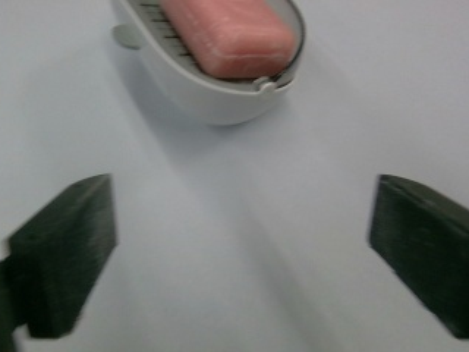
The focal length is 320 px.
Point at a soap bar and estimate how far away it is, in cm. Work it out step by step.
Position in the image: (238, 40)
Endpoints: (182, 39), (295, 39)
Size in pixels = 295 - 182 = 113 px
Real size ≈ 5.9 cm
Depth = focal length · real size / size in pixels = 320 · 5.9 / 113 = 16.7 cm
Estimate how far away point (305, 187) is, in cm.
18.3
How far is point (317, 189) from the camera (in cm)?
18.2
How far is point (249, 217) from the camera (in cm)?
17.7
